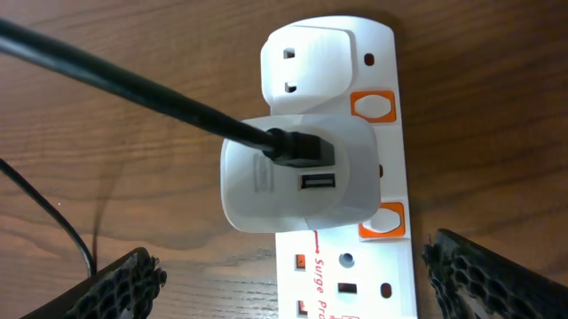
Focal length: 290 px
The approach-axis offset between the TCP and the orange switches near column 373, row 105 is 6.8 centimetres.
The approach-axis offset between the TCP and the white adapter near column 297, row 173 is 3.1 centimetres.
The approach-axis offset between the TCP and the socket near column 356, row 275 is 3.0 centimetres.
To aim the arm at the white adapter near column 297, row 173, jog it 0.6 centimetres to the right and 1.8 centimetres up.
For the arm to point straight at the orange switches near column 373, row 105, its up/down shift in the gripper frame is 3.6 centimetres up.
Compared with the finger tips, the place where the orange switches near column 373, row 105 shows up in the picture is higher.
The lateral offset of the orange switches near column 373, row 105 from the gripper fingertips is 4.5 centimetres to the right.
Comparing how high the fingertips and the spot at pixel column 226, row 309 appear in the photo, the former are higher.
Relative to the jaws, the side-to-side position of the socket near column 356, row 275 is 3.6 centimetres to the right.
